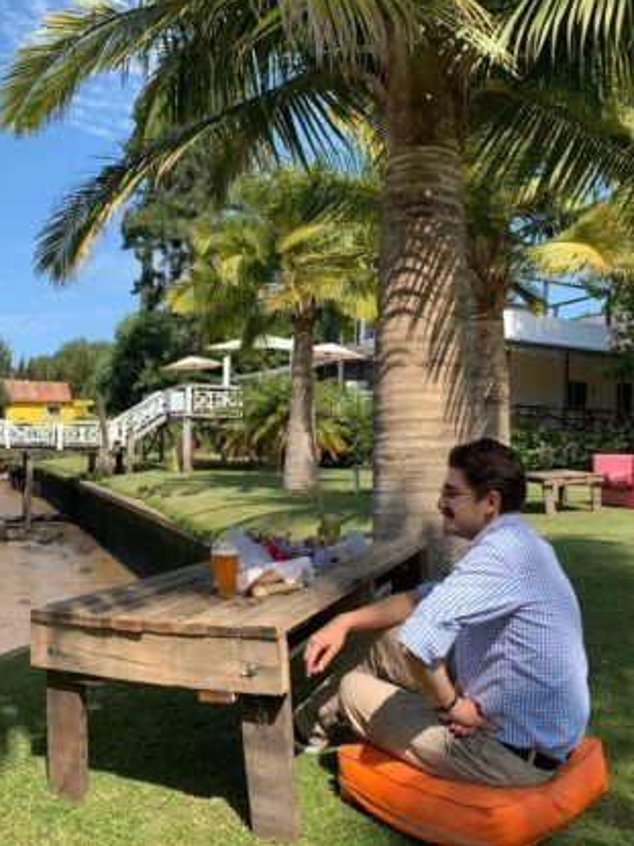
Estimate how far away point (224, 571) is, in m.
3.273
